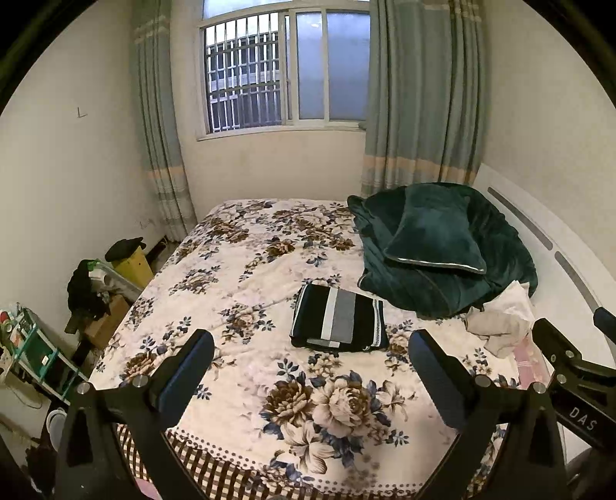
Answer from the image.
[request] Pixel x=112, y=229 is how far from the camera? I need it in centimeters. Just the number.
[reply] 146.8
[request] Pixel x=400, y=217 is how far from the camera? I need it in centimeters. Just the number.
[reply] 112.7
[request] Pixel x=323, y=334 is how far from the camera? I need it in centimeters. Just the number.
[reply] 71.9
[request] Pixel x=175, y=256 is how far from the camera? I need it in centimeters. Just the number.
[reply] 120.2
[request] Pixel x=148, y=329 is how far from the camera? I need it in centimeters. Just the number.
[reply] 76.0
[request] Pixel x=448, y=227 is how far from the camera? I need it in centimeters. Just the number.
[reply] 86.0
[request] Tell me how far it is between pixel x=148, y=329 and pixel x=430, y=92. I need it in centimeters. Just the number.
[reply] 214.1
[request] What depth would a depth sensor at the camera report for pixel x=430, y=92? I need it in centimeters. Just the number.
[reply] 119.1
